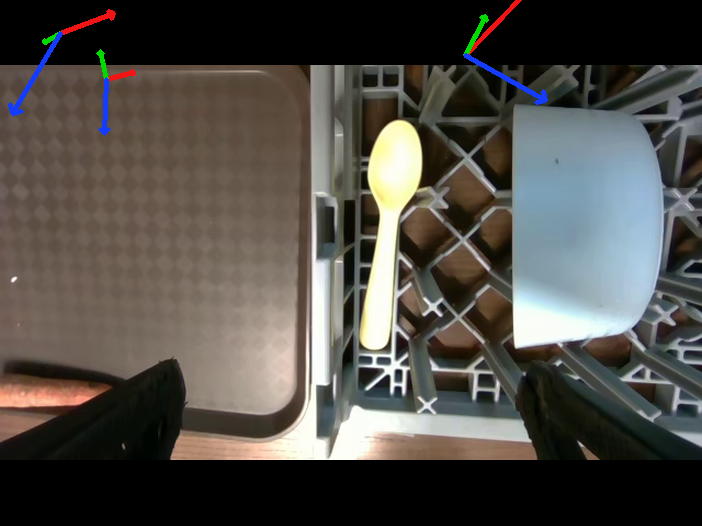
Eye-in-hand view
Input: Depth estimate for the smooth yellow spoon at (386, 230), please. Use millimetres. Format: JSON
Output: {"result_mm": 232}
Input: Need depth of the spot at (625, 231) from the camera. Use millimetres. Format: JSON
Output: {"result_mm": 127}
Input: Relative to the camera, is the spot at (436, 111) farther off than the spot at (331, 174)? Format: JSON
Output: {"result": true}
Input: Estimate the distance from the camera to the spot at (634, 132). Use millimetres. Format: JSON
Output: {"result_mm": 131}
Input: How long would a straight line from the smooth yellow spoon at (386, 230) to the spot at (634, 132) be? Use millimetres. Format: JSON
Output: {"result_mm": 132}
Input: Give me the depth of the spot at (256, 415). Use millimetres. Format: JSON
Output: {"result_mm": 298}
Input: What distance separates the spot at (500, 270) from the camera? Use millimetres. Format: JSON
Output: {"result_mm": 241}
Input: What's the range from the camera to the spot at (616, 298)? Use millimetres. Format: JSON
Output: {"result_mm": 136}
